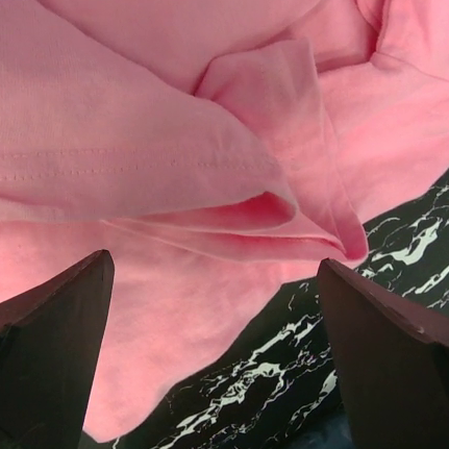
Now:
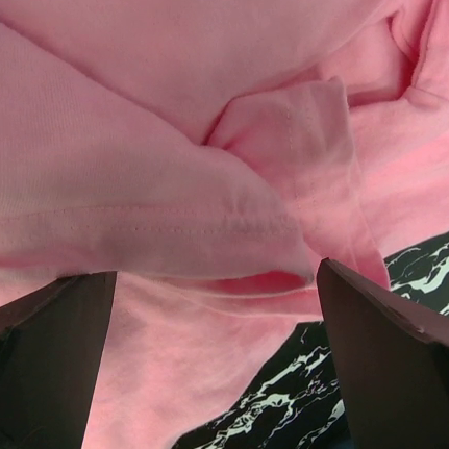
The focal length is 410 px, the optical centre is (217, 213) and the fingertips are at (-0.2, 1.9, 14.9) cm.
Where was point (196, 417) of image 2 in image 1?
[188, 364]
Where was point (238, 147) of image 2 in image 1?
[221, 99]
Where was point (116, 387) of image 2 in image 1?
[113, 336]
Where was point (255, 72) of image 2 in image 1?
[233, 34]
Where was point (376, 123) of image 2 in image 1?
[345, 85]
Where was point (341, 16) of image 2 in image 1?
out of view
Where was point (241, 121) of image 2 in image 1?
[223, 76]
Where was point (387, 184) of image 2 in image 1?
[360, 147]
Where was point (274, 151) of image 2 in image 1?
[253, 102]
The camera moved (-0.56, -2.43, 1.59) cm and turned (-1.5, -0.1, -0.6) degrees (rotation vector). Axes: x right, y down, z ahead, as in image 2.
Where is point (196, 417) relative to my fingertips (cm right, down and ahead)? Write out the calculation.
Match in image 1: (188, 364)
Lens distortion: small
Without the rotation = (188, 364) rotated by (1.5, 0.1, 0.6) degrees = (187, 352)
Shift in y = 352 - 417 = -65 px
Pixels from centre = 352 - 213 = 139 px
Depth = (focal length * move down - pixels from centre * move ahead) / shift = (410 * (-2.43) - 139 * 1.59) / (-65) = (-996.3 - 221.01) / (-65) = -1217.31 / (-65) = 18.7 cm
Right of the camera = (x - centre x) * depth / focal length = (196 - 217) * 18.7 / 410 = -1.0 cm
Down from the camera = (y - centre y) * depth / focal length = (417 - 213) * 18.7 / 410 = 9.3 cm
From the fingertips = (right, down, depth) - fingertips = (-1.0, 9.3, 18.7) - (-0.2, 1.9, 14.9) = (-0.8, 7.4, 3.8) cm
Would the fingertips close on that exact spot? no
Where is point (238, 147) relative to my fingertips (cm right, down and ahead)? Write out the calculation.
Match in image 1: (221, 99)
Lens distortion: small
Without the rotation = (221, 99) rotated by (1.5, 0.1, 0.6) degrees = (223, 87)
Shift in y = 87 - 147 = -60 px
Pixels from centre = 87 - 213 = -126 px
Depth = (focal length * move down - pixels from centre * move ahead) / shift = (410 * (-2.43) - (-126) * 1.59) / (-60) = (-996.3 - (-200.34)) / (-60) = -795.96 / (-60) = 13.3 cm
Right of the camera = (x - centre x) * depth / focal length = (238 - 217) * 13.3 / 410 = 0.7 cm
Down from the camera = (y - centre y) * depth / focal length = (147 - 213) * 13.3 / 410 = -2.1 cm
From the fingertips = (right, down, depth) - fingertips = (0.7, -2.1, 13.3) - (-0.2, 1.9, 14.9) = (0.9, -4.0, -1.6) cm
Would the fingertips close on that exact spot? no
